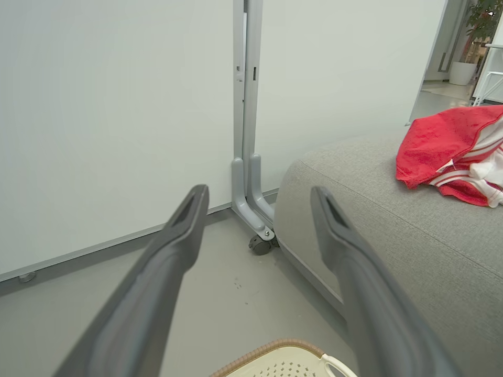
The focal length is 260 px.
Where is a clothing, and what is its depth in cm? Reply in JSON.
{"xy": [467, 152], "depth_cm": 40.7}
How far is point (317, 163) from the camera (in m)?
0.57
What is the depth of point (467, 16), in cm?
394.9
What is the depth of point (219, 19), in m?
0.61
